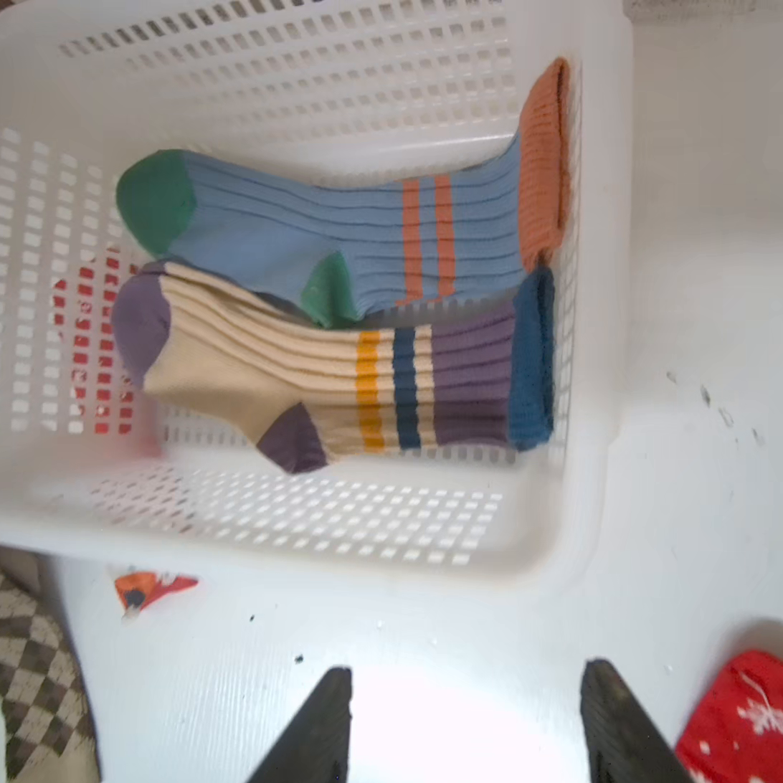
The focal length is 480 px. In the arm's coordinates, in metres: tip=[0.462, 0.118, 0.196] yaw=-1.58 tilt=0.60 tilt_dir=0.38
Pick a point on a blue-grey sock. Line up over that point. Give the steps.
Blue-grey sock: at (324, 229)
Going straight down, the gripper lands at: (506, 599)
Gap right in the picture ≈ -0.121 m
Gap up in the picture ≈ 0.178 m
Picture right, in the arm's axes = (cos(yaw), sin(yaw)) = (cos(-1.58), sin(-1.58)) = (-0.009, -1.000)
Picture up, in the arm's axes = (-sin(yaw), cos(yaw)) = (1.000, -0.009)
Move = gap right × picture right + gap up × picture up = -0.121 × (-0.009, -1.000) + 0.178 × (1.000, -0.009) = (0.179, 0.119) m
Goal = tip + move = (0.462, 0.118) + (0.179, 0.119) = (0.641, 0.237) m
Distance to move = √(0.179² + 0.119²) = 0.215 m
Already lined up (within 0.02 m)? 0.215 ≥ 0.02, so no
